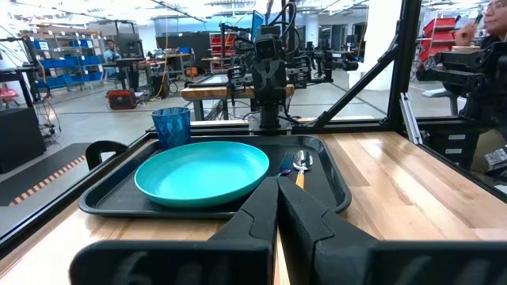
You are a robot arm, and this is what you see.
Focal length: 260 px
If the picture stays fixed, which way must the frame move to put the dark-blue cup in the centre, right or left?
Left.
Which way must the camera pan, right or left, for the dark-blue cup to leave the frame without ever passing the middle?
Right.
